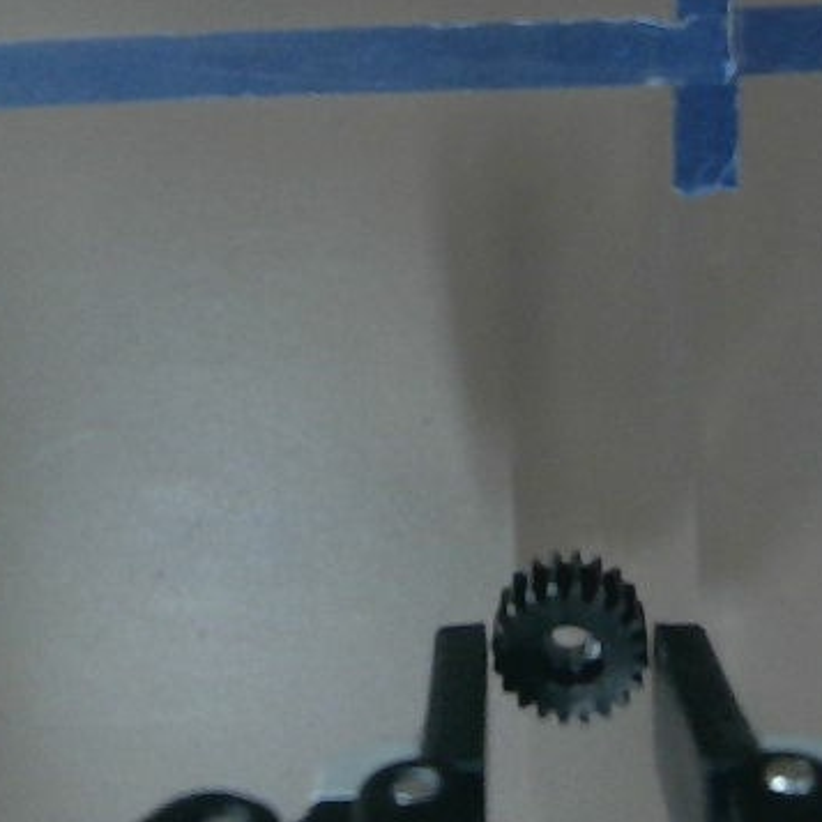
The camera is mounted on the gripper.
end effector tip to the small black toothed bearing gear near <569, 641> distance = 0.7 centimeters
